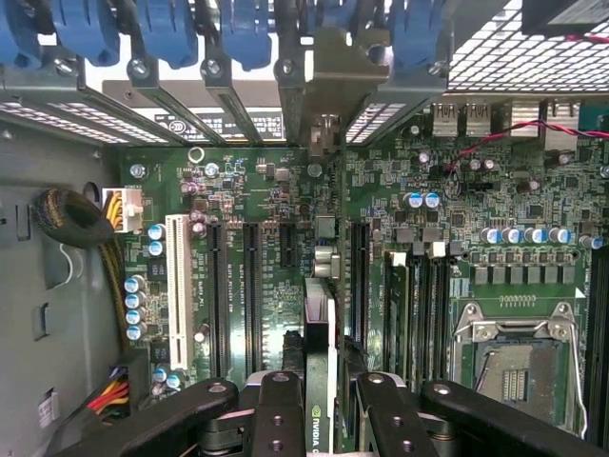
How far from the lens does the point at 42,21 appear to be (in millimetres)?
97

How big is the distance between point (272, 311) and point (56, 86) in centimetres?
15.4

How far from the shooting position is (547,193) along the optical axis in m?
0.218

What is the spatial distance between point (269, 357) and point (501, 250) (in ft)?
0.495

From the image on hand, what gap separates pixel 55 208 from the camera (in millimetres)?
151

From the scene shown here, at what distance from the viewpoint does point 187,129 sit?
172mm

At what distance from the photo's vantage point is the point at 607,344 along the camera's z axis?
224mm

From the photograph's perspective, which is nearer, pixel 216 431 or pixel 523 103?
pixel 216 431

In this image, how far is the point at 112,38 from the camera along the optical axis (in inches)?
3.72

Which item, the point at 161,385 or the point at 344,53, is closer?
the point at 344,53

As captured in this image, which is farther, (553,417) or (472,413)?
(553,417)

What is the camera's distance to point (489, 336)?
0.718ft

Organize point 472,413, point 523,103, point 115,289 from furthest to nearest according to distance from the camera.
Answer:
point 115,289
point 523,103
point 472,413

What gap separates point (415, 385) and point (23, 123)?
233 mm

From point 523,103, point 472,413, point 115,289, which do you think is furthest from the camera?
point 115,289

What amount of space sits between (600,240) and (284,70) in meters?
0.213

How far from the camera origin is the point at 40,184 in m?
0.158

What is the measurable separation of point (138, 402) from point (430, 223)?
193 mm

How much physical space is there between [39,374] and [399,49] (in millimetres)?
184

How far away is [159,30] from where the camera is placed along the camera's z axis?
0.292ft

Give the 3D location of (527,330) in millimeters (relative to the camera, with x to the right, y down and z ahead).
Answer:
(133, 58, 220)

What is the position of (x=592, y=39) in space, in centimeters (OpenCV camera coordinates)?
(8.2, -5.5, 10.6)

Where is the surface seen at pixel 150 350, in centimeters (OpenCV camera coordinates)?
(-8.9, 6.9, 21.7)
